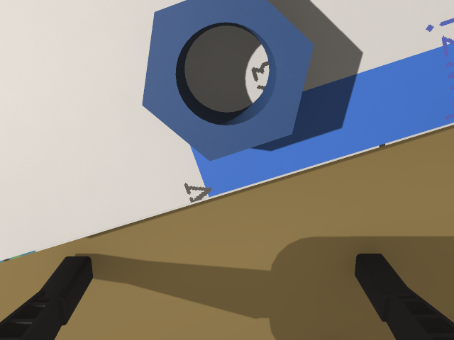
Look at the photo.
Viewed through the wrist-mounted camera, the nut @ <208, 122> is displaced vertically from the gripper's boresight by 69 mm up.
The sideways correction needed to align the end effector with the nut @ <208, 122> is 4 mm to the left.
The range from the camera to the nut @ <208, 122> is 104 mm.
